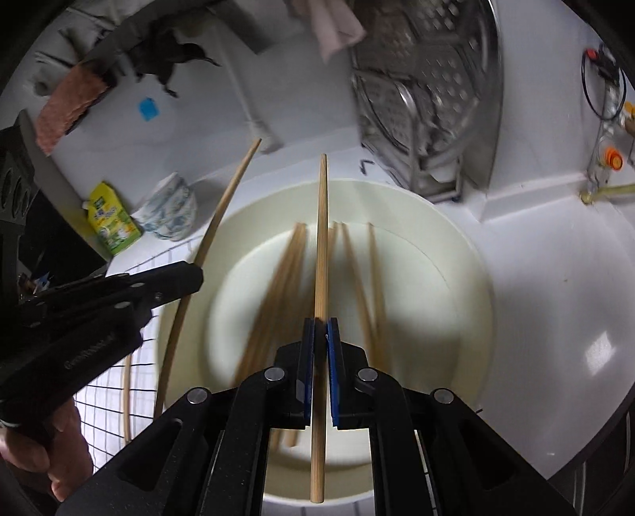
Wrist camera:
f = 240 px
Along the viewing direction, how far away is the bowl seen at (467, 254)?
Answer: about 166 millimeters
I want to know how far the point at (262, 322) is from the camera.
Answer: about 229 millimeters
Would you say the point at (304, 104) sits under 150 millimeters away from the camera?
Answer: no
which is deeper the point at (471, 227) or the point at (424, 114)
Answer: the point at (471, 227)
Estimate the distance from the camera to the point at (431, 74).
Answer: about 156 millimeters
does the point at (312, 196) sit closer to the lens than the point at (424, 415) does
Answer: no
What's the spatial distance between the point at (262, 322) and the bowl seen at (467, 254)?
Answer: about 194 millimeters
